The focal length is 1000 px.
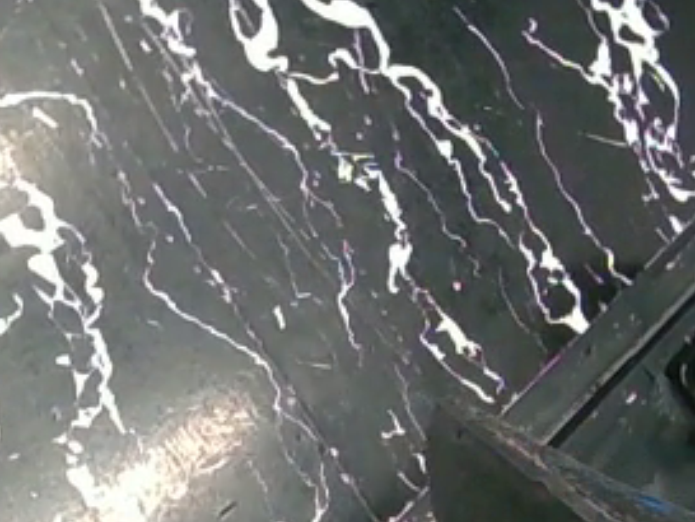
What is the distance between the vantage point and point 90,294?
1.119ft

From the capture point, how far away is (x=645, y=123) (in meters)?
0.517

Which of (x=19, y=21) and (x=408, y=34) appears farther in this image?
(x=408, y=34)

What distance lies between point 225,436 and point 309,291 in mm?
68

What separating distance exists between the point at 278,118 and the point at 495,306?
123mm

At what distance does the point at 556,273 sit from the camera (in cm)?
46.5

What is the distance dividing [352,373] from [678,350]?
182 millimetres

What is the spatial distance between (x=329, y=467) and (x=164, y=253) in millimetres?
102

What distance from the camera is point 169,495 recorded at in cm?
34.1

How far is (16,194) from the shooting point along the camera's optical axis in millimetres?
334

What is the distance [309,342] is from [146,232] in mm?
77

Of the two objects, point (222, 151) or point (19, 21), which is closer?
point (19, 21)

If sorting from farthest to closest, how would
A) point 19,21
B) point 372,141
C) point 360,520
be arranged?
point 372,141 > point 360,520 > point 19,21

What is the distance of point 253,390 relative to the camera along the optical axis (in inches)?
14.52

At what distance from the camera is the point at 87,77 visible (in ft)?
1.177

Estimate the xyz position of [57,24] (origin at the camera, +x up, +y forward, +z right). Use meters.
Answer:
(0.087, 0.356, -0.106)

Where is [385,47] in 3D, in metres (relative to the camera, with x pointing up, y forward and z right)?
(0.091, 0.439, 0.015)

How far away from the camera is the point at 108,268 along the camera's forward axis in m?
0.347

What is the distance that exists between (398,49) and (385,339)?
0.127m

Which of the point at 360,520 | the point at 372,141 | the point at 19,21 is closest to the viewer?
the point at 19,21

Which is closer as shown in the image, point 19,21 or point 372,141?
point 19,21

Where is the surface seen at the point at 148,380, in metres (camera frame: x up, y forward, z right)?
(-0.042, 0.346, -0.070)

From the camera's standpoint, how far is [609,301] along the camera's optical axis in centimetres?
47.9
